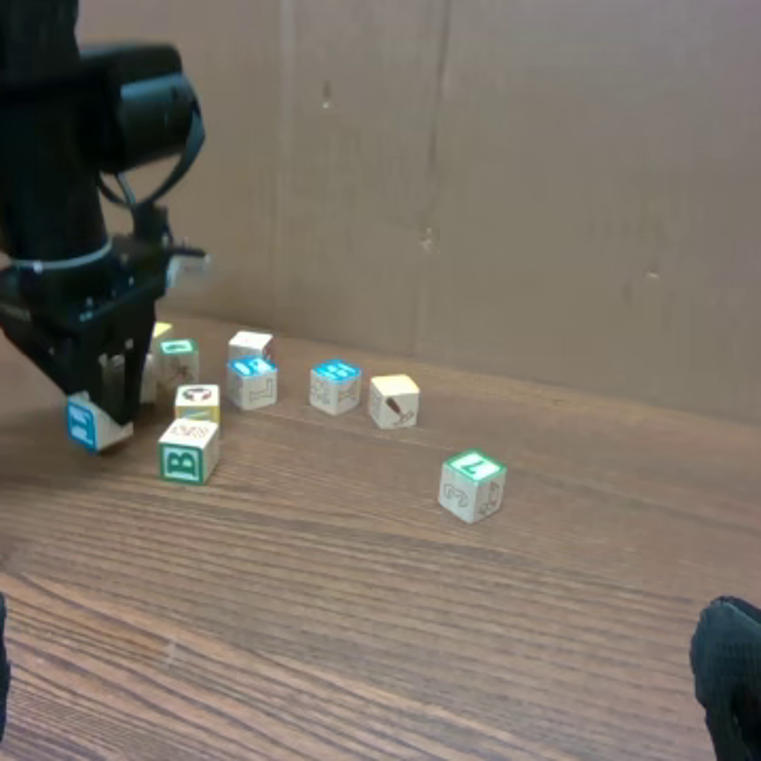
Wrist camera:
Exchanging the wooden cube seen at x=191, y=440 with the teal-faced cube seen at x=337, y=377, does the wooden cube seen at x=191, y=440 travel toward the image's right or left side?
right
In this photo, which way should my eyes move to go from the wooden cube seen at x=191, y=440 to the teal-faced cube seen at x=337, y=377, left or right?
right
